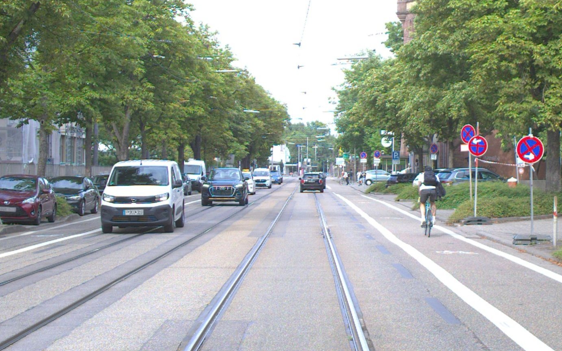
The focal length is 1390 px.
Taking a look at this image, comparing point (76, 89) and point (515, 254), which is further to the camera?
point (76, 89)

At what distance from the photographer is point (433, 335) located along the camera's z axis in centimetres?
1293

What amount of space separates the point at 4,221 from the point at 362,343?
1040 inches

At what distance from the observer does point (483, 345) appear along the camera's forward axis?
12307 millimetres

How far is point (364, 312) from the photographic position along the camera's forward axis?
589 inches

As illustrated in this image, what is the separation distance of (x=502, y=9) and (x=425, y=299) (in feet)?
97.3

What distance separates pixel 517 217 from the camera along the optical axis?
42176mm

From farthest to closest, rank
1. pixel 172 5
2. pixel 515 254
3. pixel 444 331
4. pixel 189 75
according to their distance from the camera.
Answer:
pixel 189 75, pixel 172 5, pixel 515 254, pixel 444 331

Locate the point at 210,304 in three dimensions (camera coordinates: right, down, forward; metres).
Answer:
(-0.79, 1.44, 15.59)

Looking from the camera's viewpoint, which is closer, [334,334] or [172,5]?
[334,334]

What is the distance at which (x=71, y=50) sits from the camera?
157 ft

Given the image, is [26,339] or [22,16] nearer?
[26,339]

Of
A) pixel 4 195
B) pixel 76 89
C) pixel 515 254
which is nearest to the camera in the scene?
pixel 515 254

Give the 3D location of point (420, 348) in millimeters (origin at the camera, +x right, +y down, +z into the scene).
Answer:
(1187, 1468, 11835)

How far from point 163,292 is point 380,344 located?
531 cm

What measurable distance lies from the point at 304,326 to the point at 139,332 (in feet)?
5.47

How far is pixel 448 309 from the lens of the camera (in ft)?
50.6

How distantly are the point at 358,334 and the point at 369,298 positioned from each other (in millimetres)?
3652

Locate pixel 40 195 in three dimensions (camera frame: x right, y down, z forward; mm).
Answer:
(-7140, 595, 41454)

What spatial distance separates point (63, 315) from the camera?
1446cm

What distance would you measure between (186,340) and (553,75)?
3099 cm

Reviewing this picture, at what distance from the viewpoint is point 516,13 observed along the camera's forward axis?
44.6 metres

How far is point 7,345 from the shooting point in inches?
469
